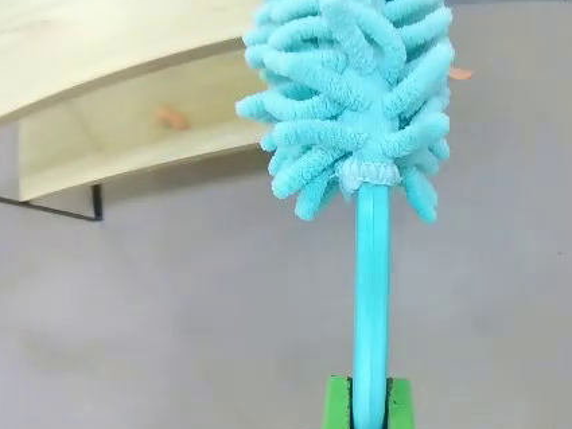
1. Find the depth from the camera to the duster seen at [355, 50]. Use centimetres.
15 centimetres
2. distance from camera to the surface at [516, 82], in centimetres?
52 centimetres
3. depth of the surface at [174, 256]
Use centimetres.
62 centimetres
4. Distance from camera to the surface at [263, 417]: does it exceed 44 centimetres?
Yes
